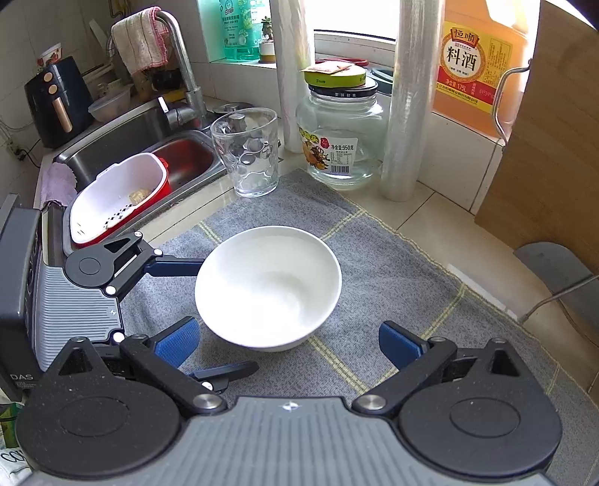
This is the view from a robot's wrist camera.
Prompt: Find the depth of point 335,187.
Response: 35.1 centimeters.

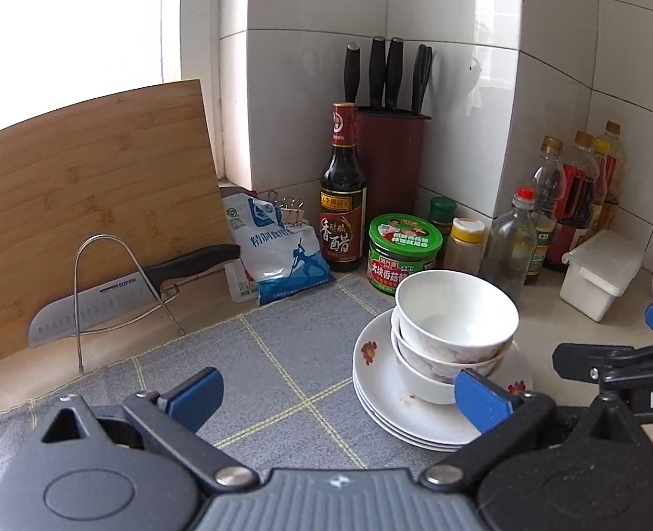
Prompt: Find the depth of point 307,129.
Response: 52.7 centimeters.

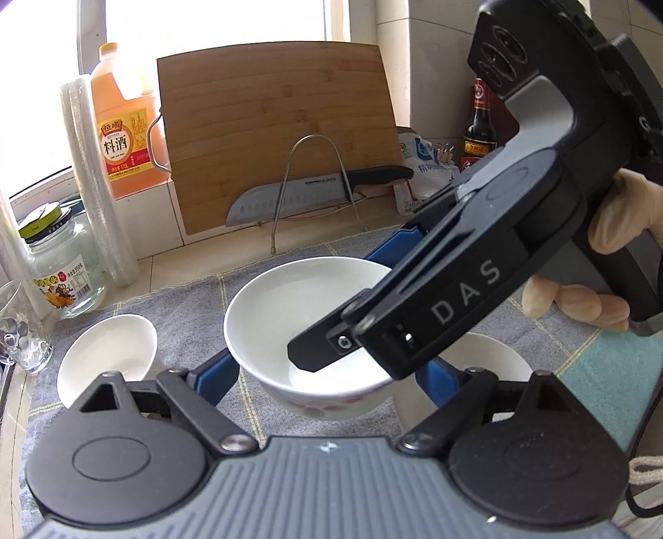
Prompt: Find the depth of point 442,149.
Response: 50.7 centimeters.

